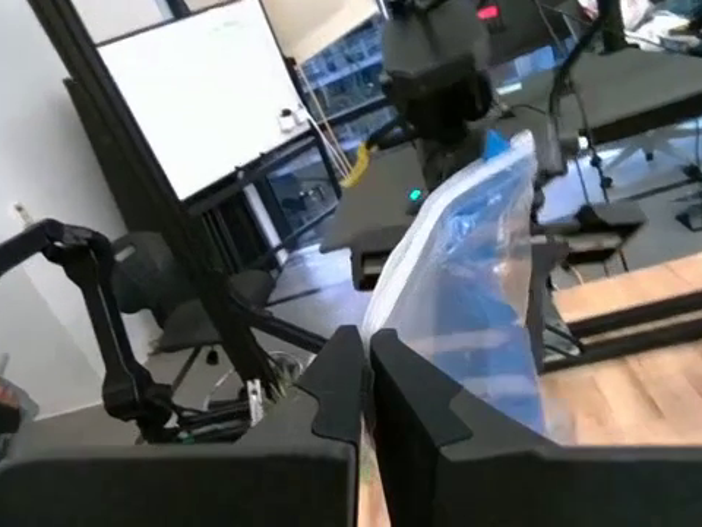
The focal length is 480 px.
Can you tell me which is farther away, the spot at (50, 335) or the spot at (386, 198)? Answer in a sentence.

My answer is the spot at (50, 335).

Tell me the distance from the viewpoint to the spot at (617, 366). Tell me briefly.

2.1ft from the camera.

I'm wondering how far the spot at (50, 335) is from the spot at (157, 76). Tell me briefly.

Best guess: 5.4ft.

